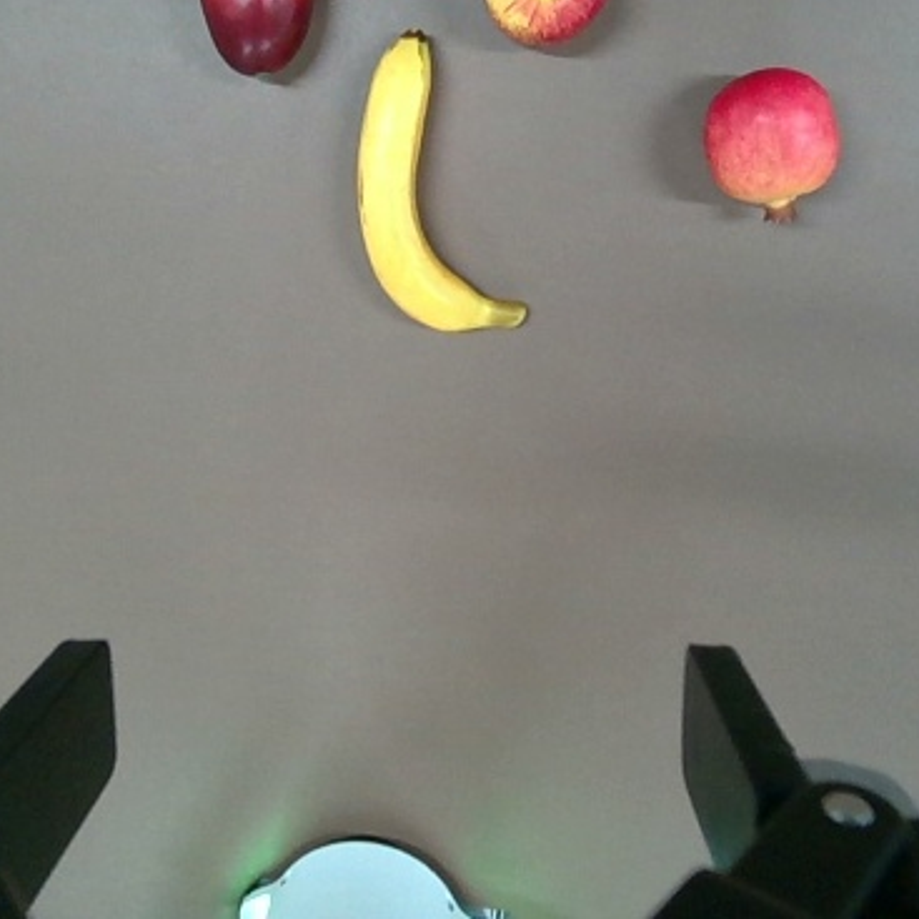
> Please estimate how far the banana lies ahead of the gripper tips along its pointing axis. (in millimeters)
445 mm
